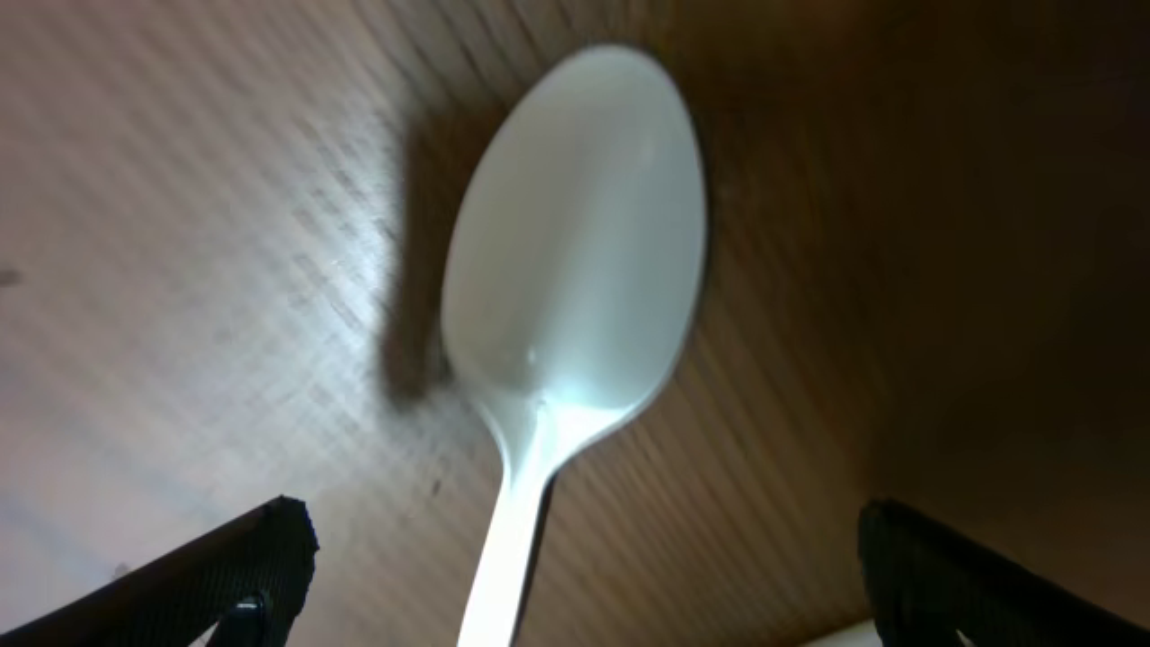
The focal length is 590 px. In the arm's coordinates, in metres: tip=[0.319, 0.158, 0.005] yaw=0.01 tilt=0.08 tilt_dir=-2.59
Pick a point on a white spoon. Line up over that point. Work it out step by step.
White spoon: at (581, 227)
Going straight down, the gripper lands at: (580, 472)
Gap right in the picture: about -0.001 m
Gap up in the picture: about 0.048 m
Picture right, in the arm's axes = (cos(yaw), sin(yaw)) = (cos(0.01), sin(0.01)) = (1.000, 0.010)
Picture up, in the arm's axes = (-sin(yaw), cos(yaw)) = (-0.010, 1.000)
Move = gap right * picture right + gap up * picture up = -0.001 * (1.000, 0.010) + 0.048 * (-0.010, 1.000) = (-0.001, 0.048) m
New position = tip + move = (0.319, 0.158) + (-0.001, 0.048) = (0.318, 0.206) m
Length of the move = sqrt((-0.001)^2 + 0.048^2) = 0.048 m
Lined up before moving (within 0.02 m)? 0.048 >= 0.02, so no
